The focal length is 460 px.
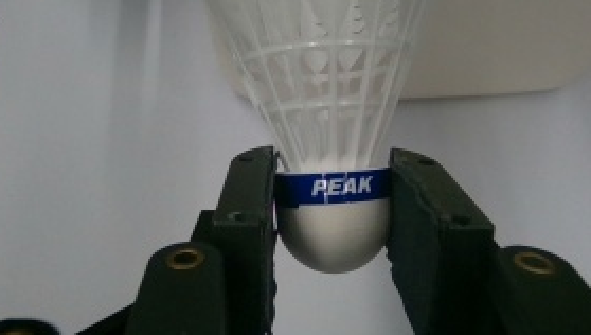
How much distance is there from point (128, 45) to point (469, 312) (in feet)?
0.965

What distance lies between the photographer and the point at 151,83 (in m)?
0.300

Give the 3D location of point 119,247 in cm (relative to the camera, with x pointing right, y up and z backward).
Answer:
(-10.0, -4.5, -26.0)

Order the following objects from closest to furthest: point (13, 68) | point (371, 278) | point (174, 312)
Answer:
point (174, 312), point (371, 278), point (13, 68)

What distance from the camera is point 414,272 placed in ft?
0.265

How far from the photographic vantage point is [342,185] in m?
0.081

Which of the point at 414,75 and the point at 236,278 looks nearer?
the point at 236,278

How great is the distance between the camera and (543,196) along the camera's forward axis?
29.1 cm

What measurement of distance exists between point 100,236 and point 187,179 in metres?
0.059

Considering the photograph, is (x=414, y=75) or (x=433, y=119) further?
(x=433, y=119)

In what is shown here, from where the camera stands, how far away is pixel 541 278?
0.064 m

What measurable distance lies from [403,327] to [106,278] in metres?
0.166

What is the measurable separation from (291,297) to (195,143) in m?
0.110

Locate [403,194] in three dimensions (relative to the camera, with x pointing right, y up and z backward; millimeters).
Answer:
(20, -5, -86)

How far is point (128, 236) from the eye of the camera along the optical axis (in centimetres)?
26.2

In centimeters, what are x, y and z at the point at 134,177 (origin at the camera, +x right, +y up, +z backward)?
(-9.7, -0.6, -27.6)

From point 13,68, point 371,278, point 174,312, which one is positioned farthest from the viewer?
point 13,68

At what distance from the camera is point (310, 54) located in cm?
6.9

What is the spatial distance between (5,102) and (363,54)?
11.57 inches

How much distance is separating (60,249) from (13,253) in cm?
2.6

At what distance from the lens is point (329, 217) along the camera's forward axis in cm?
8.2

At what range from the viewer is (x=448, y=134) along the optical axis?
302 mm

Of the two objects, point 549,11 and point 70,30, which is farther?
point 70,30
